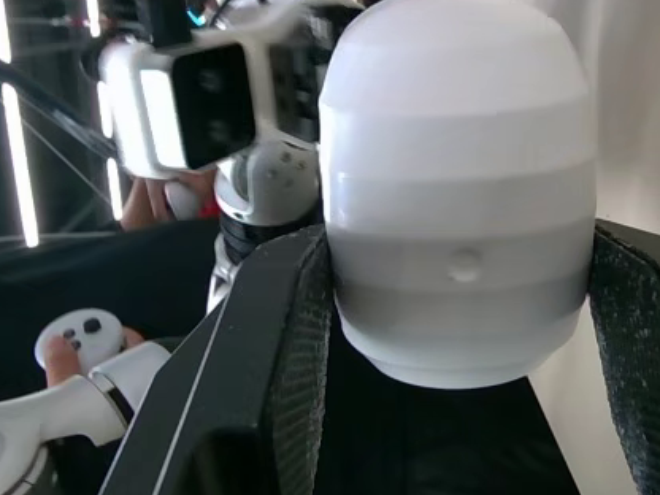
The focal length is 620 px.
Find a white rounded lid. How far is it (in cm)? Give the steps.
Position in the image: (457, 178)
Edge pixels: (322, 186), (595, 186)
Span in pixels = 595 - 322 = 273 px
True span ≈ 4.0 cm
Distance from the camera = focal length * true span / span in pixels = 620 * 4.0 / 273 = 9.1 cm
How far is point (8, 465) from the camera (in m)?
0.364
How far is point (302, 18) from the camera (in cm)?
23.7
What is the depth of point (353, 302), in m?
0.094
